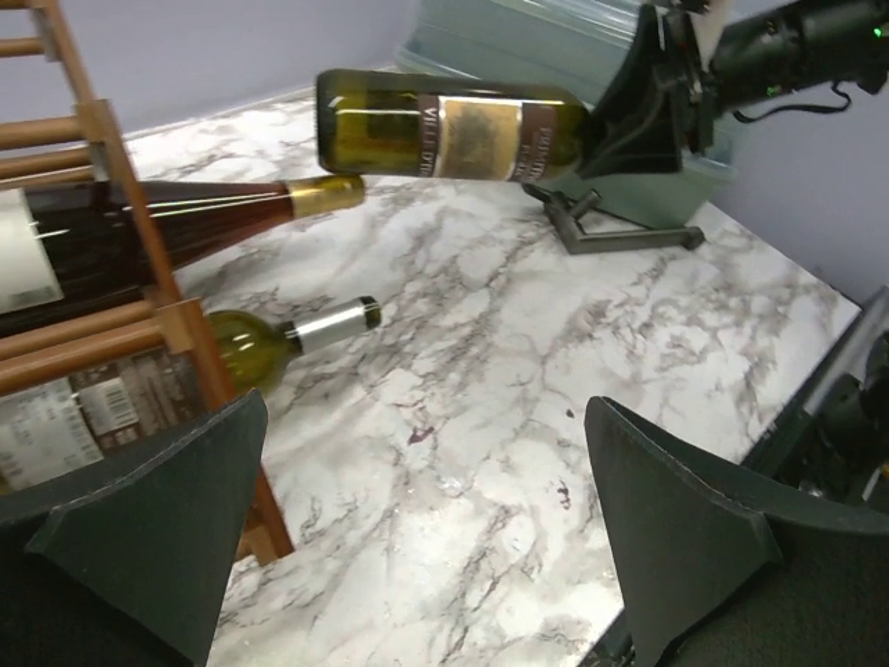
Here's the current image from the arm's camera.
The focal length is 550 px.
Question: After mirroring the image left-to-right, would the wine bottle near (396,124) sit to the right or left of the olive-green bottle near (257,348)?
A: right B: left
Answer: B: left

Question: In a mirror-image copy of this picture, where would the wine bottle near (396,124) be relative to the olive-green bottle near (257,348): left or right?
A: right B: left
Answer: B: left

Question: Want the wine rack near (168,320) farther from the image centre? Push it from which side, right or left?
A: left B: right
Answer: B: right

